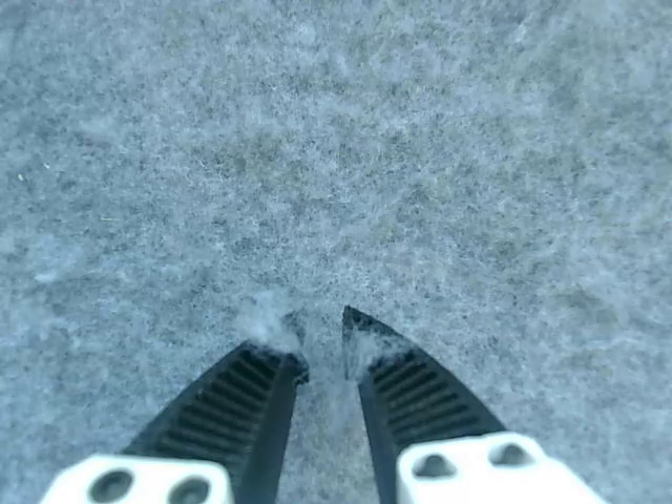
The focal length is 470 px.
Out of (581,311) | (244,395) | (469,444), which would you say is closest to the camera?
(469,444)

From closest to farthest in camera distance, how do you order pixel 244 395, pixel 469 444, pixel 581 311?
pixel 469 444 < pixel 244 395 < pixel 581 311

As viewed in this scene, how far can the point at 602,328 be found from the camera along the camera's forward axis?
0.127m

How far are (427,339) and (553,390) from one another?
3.5 centimetres

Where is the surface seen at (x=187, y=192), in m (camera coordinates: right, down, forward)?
(-0.044, -0.017, 0.141)

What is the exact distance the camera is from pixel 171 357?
13.7cm

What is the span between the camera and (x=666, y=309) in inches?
4.96

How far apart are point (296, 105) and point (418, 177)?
42mm

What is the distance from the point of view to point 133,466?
0.238 feet

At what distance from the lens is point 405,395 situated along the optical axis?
9.7 centimetres

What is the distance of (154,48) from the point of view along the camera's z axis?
0.145 metres

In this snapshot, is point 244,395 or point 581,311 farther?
point 581,311

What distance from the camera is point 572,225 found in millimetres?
130

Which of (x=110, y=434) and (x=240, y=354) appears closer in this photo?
(x=240, y=354)

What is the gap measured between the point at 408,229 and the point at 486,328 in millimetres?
34

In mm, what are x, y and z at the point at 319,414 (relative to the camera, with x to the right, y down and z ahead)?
(-5, 45, 132)

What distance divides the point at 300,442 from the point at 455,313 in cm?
5.6

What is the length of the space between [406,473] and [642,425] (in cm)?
8.8

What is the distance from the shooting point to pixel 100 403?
138mm

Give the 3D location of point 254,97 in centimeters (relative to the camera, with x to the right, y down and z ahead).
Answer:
(-2.4, -4.6, 14.1)

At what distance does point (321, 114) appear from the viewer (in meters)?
0.138

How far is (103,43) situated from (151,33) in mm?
16

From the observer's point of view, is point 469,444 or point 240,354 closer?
point 469,444
